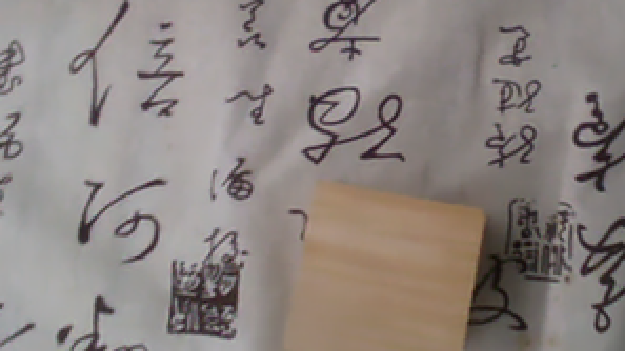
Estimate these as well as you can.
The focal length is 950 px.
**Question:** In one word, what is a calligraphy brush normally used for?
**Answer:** Writing

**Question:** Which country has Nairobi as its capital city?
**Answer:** Nairobi is the capital of Kenya.

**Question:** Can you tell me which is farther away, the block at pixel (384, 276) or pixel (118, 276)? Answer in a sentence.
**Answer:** Of the block at pixel (384, 276) and pixel (118, 276), the more remote from the camera is pixel (118, 276).

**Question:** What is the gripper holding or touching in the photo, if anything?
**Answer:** No gripper can be seen, and nothing appears to be held.

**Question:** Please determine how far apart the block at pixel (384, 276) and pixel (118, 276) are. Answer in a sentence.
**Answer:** Taking depth into account, the block at pixel (384, 276) and pixel (118, 276) are 4.7 in apart.

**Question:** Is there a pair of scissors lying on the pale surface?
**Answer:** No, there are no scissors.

